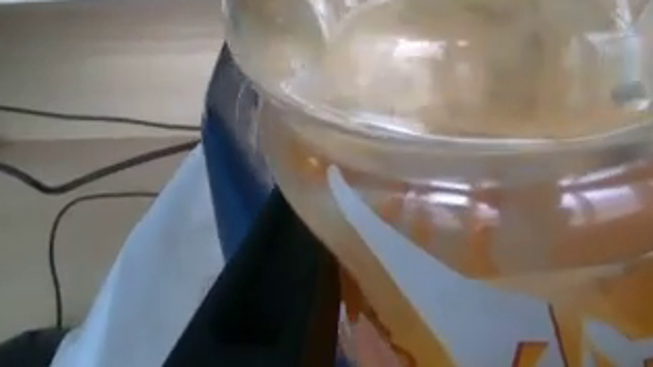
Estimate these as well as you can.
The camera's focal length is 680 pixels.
**Please tell me the depth of point <179, 239> as seen from the camera. I need it in inches.**
I'd say 11.5 inches.

**what is distance of point <15, 326> to the camera
I need it in inches.**
It's roughly 17.6 inches from the lens.

**Estimate the camera's range to point <146, 291>. I need it in inches.**
It's 10.8 inches away.

**How far back from the lens is point <1, 287>? I need it in inches.**
Its depth is about 19.0 inches.

**I want to know how far point <179, 239> is from point <67, 113>. I need it in inches.**
Straight line: 14.0 inches.

**Tell me the distance from the camera to point <67, 113>. I need it in inches.**
Point <67, 113> sits about 23.8 inches away.

